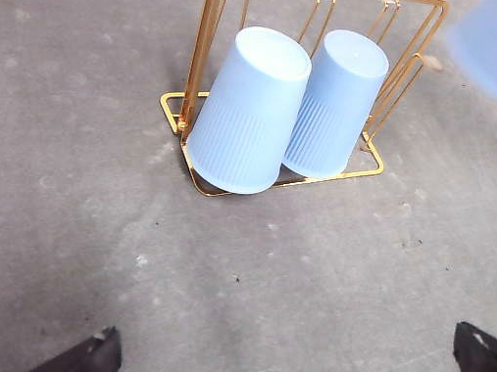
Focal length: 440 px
Prompt: Pushing the blue cup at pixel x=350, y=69 from its left side in the image, would it travel toward the middle or the edge of the photo?
Response: the edge

Prompt: Which direction, right or left, would a camera pan that heads toward the holder at pixel x=411, y=62?
Response: right

